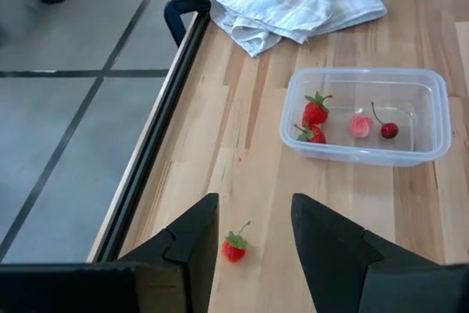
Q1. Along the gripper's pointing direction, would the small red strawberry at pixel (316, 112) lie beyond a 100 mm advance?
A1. Yes.

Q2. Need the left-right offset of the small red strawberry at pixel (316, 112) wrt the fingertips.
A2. 0.095 m to the right.

